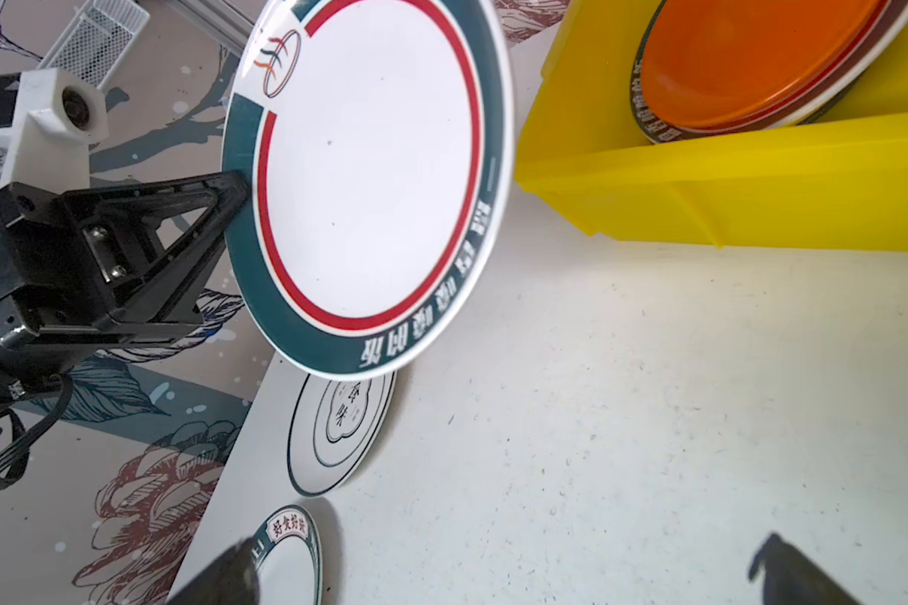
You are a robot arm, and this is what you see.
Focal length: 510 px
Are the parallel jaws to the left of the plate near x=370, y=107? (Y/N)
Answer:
N
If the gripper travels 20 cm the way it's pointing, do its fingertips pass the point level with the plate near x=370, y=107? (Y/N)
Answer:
Y
